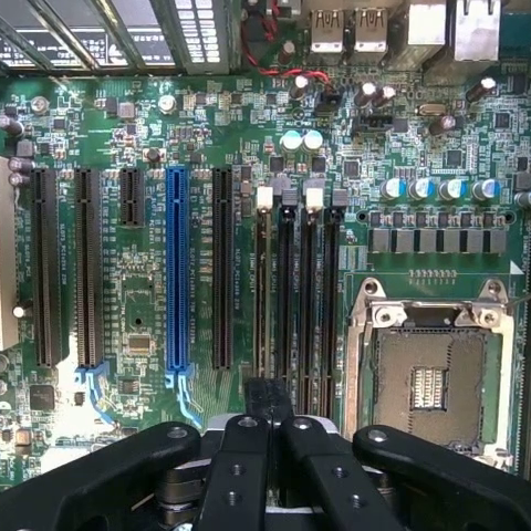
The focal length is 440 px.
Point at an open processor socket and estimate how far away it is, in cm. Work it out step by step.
Pixel: (428, 376)
Edge pixels: (345, 370), (511, 373)
Apparent size = √((511 − 345)² + (373 − 370)²) = 166 px
Real size ≈ 7.7 cm
Depth = focal length × real size ÷ apparent size = 440 × 7.7 ÷ 166 = 20.4 cm
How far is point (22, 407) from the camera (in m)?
0.207
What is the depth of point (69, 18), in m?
0.149
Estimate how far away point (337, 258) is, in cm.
19.4
